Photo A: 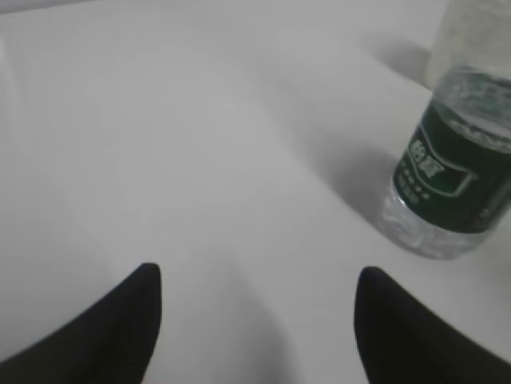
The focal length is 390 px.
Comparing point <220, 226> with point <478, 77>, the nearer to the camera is point <478, 77>.
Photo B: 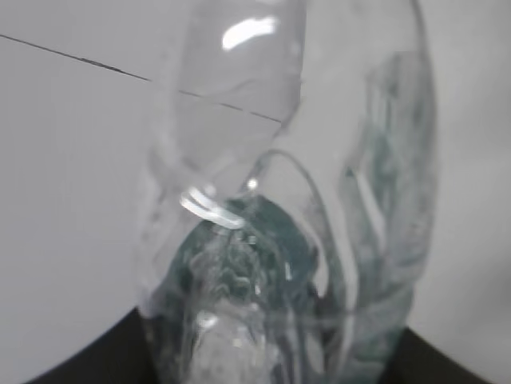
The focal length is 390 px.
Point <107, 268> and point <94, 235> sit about 1.3 inches from each other.
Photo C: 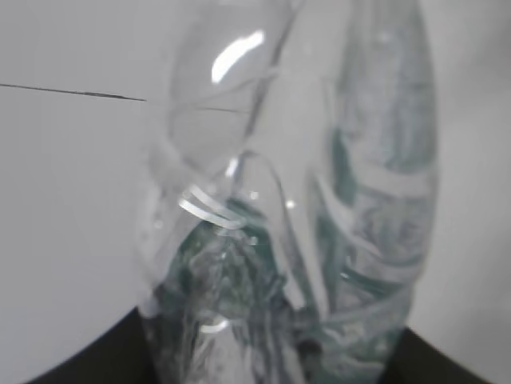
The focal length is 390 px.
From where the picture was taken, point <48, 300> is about 13.2 inches away.
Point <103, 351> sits 2.9 inches from the camera.
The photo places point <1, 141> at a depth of 14.0 inches.
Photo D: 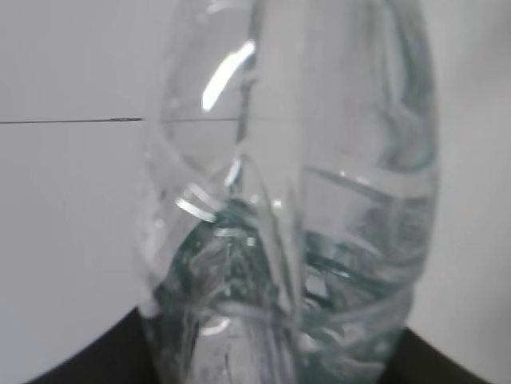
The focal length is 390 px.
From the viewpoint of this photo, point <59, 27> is 14.4 inches away.
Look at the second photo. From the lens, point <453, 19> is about 11.4 inches away.
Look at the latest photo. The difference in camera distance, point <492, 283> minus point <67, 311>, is -4.0 inches.
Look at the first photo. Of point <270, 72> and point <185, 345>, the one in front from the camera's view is point <185, 345>.
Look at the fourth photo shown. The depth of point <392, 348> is 3.1 inches.
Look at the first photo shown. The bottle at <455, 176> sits 6.8 inches from the camera.
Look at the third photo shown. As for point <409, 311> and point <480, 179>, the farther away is point <409, 311>.
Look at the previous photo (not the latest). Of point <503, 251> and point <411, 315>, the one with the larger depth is point <411, 315>.
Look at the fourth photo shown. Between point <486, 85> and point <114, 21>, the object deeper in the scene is point <114, 21>.
